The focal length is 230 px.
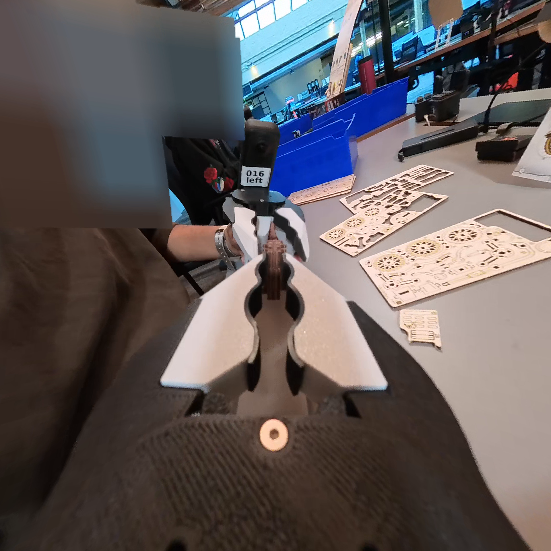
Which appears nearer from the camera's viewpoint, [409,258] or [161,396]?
[161,396]

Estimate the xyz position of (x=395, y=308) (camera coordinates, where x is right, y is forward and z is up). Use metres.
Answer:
(0.114, 0.221, -0.031)

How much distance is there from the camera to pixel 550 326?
0.160 metres

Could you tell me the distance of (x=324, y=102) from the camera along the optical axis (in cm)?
99.6

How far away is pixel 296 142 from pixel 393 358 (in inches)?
30.79

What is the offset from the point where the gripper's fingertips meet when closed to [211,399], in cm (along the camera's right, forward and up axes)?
(-1.7, -9.3, -4.6)

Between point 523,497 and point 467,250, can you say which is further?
point 467,250

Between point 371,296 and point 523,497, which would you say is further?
point 371,296

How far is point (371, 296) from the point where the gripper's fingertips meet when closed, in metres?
0.141

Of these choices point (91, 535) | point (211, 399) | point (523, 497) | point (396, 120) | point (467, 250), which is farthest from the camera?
point (396, 120)

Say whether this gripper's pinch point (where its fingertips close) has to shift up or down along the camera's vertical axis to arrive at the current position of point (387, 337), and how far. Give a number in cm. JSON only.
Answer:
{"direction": "down", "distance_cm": 3.5}

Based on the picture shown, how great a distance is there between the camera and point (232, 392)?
70mm

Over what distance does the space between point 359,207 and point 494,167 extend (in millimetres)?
192

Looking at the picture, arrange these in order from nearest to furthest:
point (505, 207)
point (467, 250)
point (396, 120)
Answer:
point (467, 250) < point (505, 207) < point (396, 120)

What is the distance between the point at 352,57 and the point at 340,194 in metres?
6.346

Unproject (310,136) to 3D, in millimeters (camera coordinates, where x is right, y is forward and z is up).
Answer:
(106, 697, 420)

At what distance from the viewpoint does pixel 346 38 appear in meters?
1.045

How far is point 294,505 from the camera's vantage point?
0.134ft

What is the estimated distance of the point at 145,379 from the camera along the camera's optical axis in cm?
6.4

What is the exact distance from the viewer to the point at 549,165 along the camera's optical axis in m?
0.257

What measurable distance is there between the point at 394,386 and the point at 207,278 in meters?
2.211

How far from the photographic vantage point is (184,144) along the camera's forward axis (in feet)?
3.409

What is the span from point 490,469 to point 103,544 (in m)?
0.173

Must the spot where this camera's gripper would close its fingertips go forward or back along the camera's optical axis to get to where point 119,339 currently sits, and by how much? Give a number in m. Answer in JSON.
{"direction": "forward", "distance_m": 0.093}

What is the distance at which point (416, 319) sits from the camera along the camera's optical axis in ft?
0.658

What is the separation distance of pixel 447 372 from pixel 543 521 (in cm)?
7.2

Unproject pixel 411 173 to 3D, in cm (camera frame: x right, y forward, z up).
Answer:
(25.4, 43.3, 19.1)
